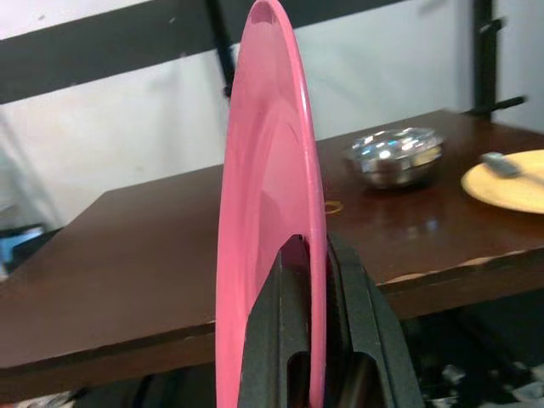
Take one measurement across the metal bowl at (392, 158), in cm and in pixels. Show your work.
Physical size ≈ 14.1 cm
Edge pixels: (349, 163), (441, 153)
Size in the image = √((441 - 349)² + (163 - 153)²) = 93 px
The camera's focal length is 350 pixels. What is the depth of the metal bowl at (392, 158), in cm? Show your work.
Depth = focal length · physical size / size in the image = 350 · 14.1 / 93 = 53.1 cm
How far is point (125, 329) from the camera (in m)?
0.41
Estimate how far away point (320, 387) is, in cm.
6.7
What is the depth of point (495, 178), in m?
0.50
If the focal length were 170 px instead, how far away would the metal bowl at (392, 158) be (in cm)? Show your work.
Depth = focal length · physical size / size in the image = 170 · 14.1 / 93 = 25.8 cm
